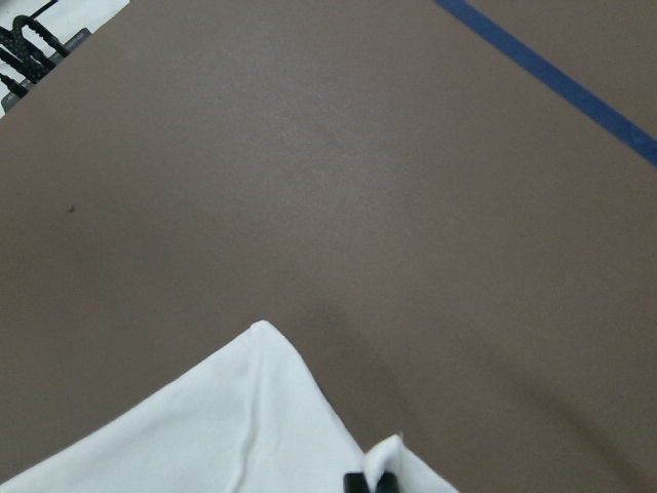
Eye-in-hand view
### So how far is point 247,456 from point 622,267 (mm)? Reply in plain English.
I get 176 mm.

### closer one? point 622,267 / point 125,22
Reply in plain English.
Point 622,267, it seems.

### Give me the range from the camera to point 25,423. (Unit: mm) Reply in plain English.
Looks like 225 mm.

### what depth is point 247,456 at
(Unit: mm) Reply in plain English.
199 mm or so.

